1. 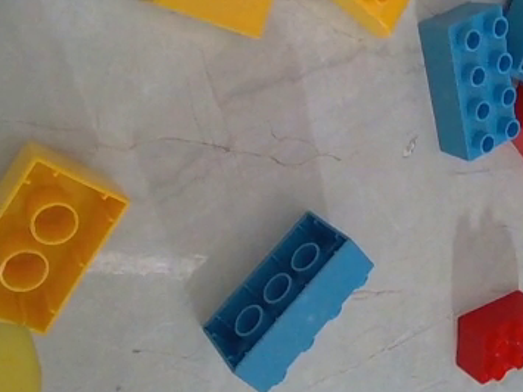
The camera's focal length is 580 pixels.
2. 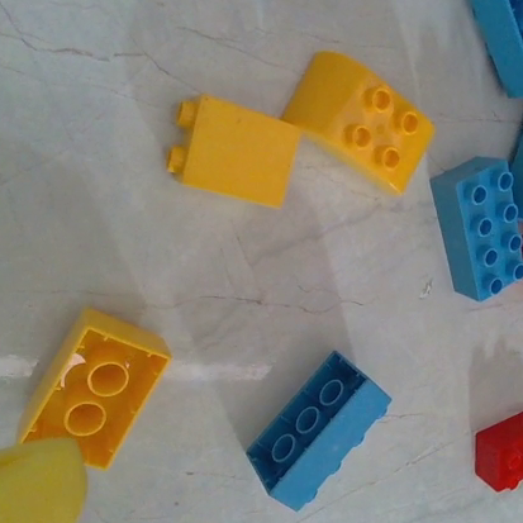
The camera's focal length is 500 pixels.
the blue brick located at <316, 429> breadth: 3.6 cm.
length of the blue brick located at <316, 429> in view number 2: 6.3 cm.
